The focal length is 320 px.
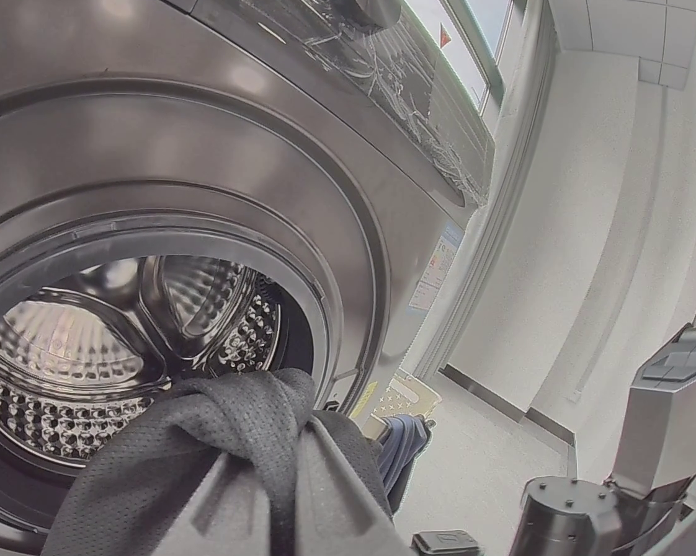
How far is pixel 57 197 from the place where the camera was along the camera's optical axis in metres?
0.106

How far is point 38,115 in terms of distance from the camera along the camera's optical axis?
8.5 cm

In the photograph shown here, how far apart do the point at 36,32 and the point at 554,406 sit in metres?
2.806

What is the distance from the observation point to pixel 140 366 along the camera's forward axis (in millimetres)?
474

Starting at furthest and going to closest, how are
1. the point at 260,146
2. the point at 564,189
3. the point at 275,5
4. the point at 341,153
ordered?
the point at 564,189 > the point at 341,153 > the point at 260,146 > the point at 275,5

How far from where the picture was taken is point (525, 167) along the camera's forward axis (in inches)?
81.04

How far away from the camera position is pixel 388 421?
0.630m

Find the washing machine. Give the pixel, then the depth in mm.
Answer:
[50, 82], 80 mm

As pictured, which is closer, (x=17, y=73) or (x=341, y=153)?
(x=17, y=73)

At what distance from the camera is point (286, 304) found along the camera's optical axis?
273 millimetres

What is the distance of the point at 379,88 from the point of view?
0.653 ft

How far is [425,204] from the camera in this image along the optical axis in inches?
12.00

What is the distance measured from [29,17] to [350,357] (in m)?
0.359

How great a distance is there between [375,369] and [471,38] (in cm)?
196.9

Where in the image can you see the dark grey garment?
[177, 478]

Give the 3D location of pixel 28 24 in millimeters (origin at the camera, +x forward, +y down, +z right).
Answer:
(62, -100, -121)

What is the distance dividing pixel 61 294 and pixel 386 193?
1.448 ft

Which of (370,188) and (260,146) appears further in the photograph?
(370,188)

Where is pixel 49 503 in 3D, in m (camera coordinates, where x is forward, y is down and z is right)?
(0.171, 0.211, -0.242)
